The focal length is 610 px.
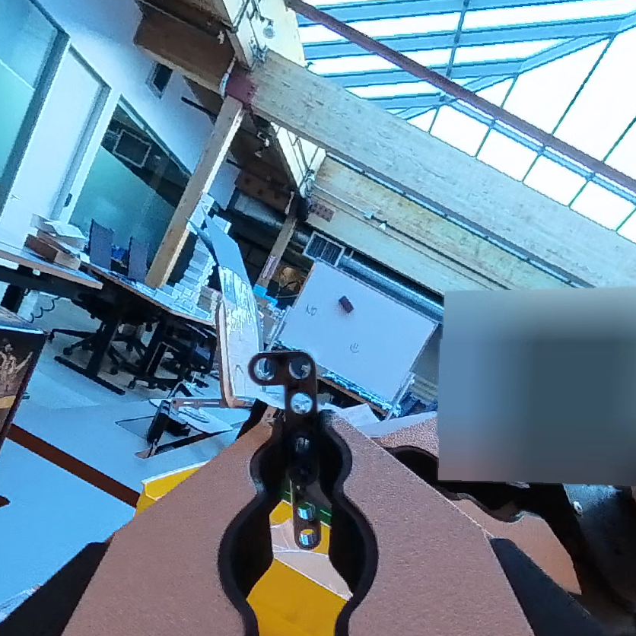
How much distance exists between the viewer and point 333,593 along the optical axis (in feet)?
1.703

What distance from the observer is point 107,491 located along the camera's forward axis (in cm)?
81.7

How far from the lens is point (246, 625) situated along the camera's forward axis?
7.2 centimetres

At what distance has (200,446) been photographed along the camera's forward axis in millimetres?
1261
